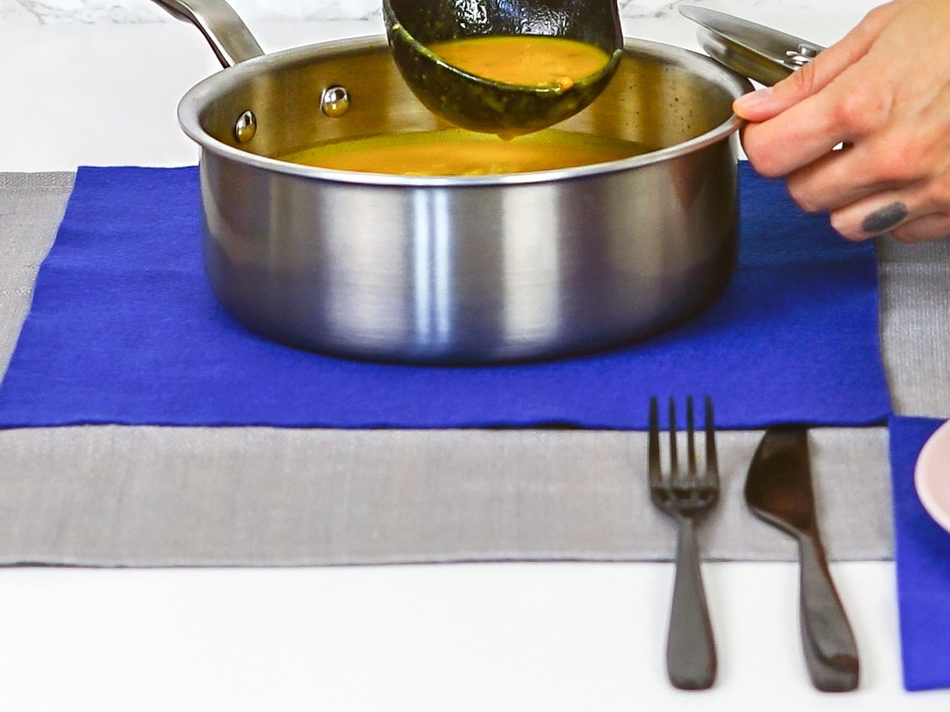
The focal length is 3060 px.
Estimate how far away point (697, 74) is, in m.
1.15
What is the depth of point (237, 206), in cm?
104.4
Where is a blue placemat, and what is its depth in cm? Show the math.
Pixel: (227, 375)
Edges: (27, 334), (874, 343)
Apparent span = √((874 - 27)² + (343 - 334)²) = 847 px
True span ≈ 29.2 cm
Depth = focal length × true span / apparent span = 3060 × 29.2 / 847 = 105.5 cm
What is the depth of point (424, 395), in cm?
101.7
